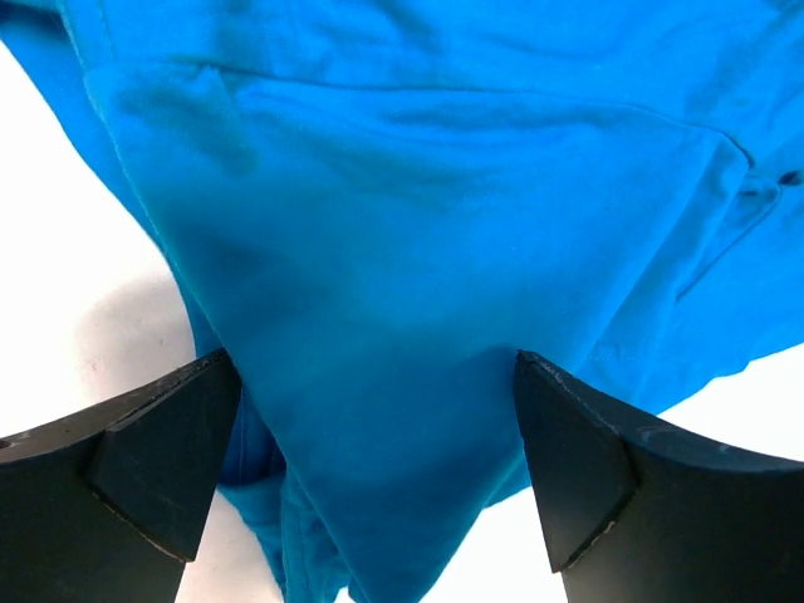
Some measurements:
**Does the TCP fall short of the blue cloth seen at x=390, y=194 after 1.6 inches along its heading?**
no

